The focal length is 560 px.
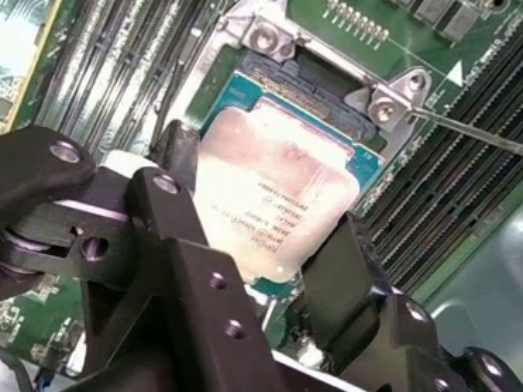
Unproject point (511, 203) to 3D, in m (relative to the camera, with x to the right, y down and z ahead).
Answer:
(0.092, 0.003, 0.214)

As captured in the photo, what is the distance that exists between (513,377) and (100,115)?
0.145 meters

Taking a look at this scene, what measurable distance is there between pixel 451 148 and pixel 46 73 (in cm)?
14.1

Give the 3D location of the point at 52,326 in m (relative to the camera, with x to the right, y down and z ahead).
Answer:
(-0.092, 0.057, 0.236)

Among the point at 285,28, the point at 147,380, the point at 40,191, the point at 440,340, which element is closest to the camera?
the point at 147,380

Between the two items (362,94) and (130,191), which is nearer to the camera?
(130,191)

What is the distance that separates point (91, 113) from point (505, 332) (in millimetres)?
160

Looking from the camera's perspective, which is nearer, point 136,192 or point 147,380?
point 147,380

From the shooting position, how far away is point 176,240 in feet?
0.291

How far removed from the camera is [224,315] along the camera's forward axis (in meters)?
0.078

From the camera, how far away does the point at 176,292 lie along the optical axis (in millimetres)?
79

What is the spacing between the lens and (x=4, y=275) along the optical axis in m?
0.095

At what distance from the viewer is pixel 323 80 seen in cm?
18.9

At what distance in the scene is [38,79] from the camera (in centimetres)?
18.2

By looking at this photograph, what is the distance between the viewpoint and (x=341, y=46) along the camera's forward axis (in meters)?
0.185

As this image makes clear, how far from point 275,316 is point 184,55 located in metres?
0.114

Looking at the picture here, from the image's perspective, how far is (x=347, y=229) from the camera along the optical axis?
14.8cm

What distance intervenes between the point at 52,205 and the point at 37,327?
0.540ft

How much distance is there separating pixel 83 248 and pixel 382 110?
0.122 metres

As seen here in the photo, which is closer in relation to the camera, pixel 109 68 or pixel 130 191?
pixel 130 191

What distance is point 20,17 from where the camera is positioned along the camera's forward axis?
17.7cm

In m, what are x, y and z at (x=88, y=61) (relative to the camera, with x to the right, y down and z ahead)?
(-0.056, -0.044, 0.181)

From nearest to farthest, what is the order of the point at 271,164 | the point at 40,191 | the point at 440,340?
the point at 40,191 → the point at 271,164 → the point at 440,340
